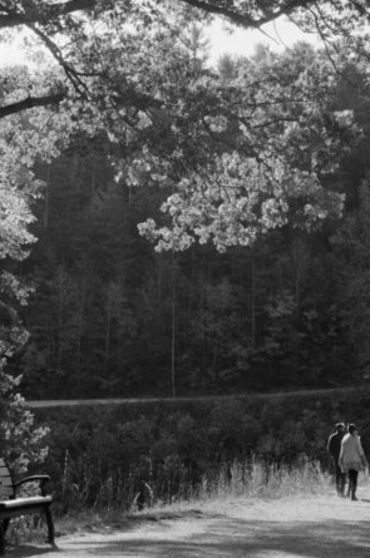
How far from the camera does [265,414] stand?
40651 mm

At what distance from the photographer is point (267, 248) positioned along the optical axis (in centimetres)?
5875

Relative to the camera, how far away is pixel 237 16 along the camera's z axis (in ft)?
45.2

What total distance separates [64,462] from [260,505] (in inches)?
717

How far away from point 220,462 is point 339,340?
2045 centimetres

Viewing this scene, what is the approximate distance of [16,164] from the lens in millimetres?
16479

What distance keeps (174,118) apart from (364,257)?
28.8 meters

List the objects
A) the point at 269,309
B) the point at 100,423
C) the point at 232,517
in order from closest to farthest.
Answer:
the point at 232,517
the point at 100,423
the point at 269,309

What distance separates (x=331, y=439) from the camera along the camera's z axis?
62.6ft

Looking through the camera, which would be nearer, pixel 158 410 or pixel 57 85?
pixel 57 85

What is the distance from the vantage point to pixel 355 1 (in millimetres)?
13278

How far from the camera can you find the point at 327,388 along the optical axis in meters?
48.9

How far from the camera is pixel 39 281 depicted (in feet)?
194

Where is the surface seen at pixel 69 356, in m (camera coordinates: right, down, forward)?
(-6.80, 4.48, 55.20)

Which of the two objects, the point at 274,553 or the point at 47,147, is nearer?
the point at 274,553

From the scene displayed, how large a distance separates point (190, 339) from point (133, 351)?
3.50m

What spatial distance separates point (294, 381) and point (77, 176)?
79.1 feet

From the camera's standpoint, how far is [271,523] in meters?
11.3

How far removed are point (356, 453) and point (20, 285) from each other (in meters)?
6.35

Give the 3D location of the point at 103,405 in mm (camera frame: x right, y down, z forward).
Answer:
(-3311, 5069, 38374)

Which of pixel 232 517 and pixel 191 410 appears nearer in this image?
pixel 232 517

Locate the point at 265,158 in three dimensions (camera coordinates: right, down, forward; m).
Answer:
(1.36, -2.03, 15.28)

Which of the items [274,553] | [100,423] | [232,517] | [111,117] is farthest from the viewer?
[100,423]
